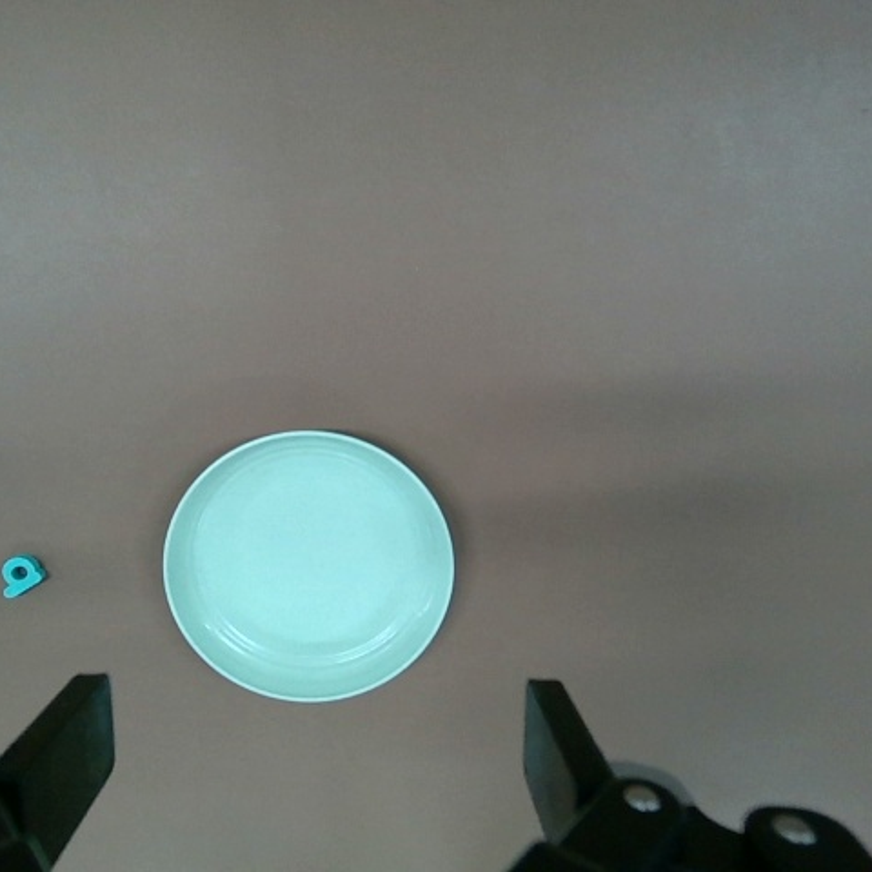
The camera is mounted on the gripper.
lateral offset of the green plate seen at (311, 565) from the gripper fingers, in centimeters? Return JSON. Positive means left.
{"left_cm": 2.9}
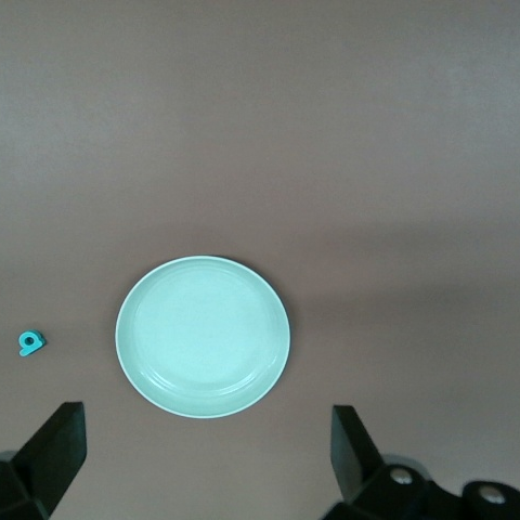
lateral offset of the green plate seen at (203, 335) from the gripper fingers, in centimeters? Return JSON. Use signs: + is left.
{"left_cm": 3.0}
